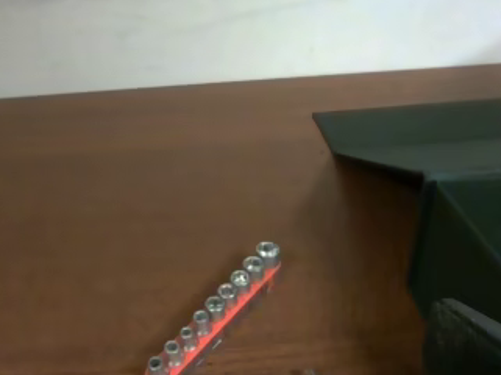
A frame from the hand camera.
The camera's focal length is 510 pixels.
- TCP to the socket rail at (217, 319) along tool axis (inches): 5.9
- lateral correction for the socket rail at (217, 319) (inches): right by 0.7
